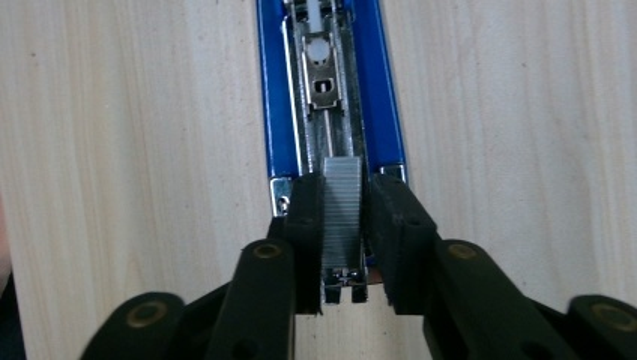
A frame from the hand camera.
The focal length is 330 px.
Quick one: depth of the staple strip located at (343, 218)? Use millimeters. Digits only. 97
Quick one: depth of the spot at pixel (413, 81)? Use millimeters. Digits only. 138
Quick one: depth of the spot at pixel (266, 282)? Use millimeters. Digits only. 61
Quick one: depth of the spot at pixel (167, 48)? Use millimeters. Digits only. 147
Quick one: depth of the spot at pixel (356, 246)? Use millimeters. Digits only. 97
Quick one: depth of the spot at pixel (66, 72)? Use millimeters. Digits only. 152
